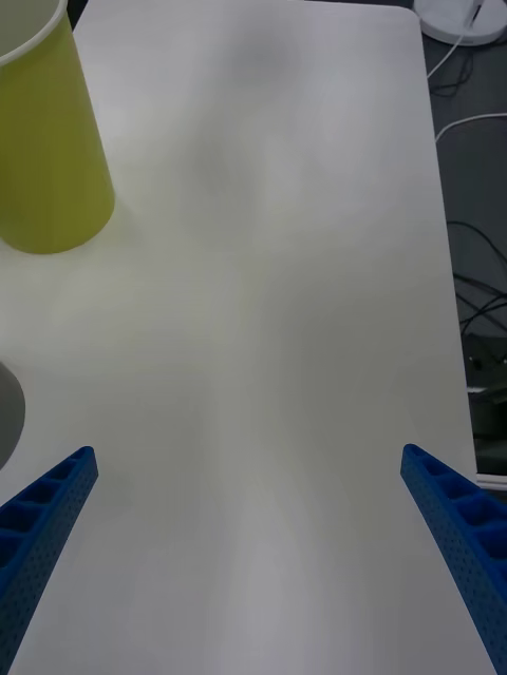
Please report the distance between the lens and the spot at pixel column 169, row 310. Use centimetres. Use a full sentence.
The z-distance from the camera to the spot at pixel column 169, row 310 is 48 centimetres.
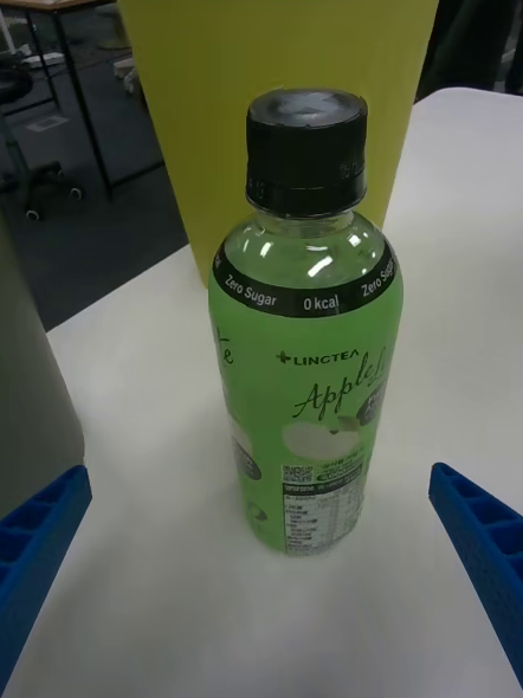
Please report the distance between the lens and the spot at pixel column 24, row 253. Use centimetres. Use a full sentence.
The z-distance from the camera to the spot at pixel column 24, row 253 is 177 centimetres.
